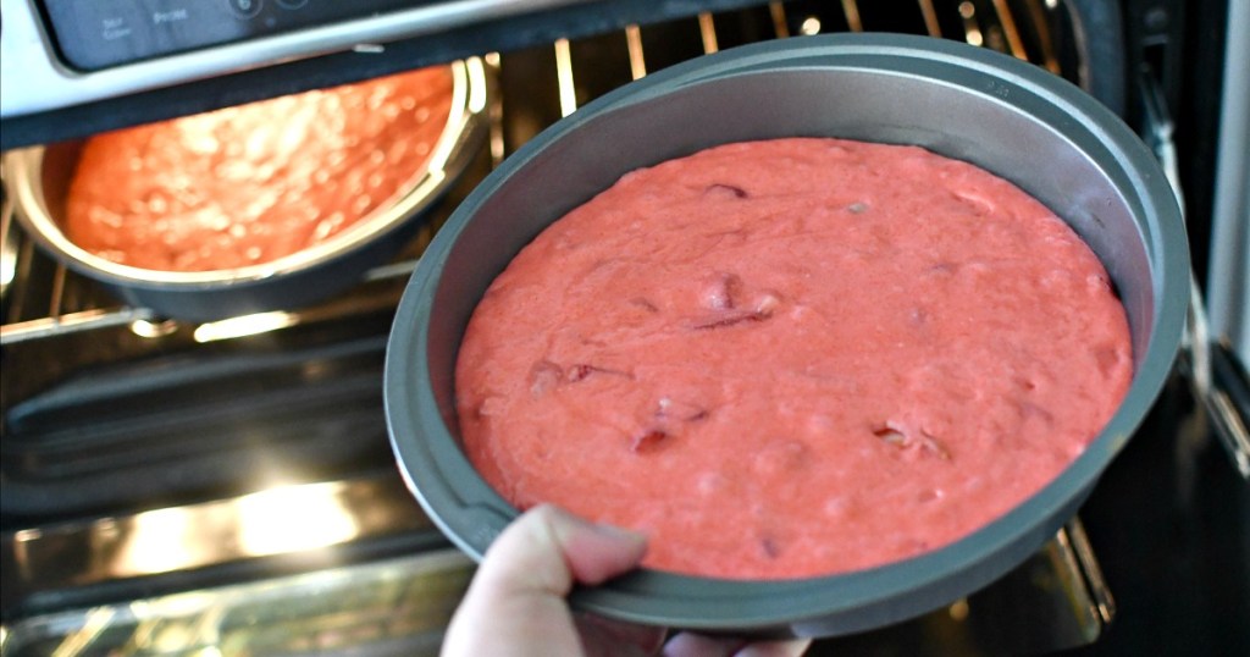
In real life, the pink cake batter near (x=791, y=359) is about 0.211 meters long.
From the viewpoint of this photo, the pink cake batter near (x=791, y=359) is 0.613 meters away.
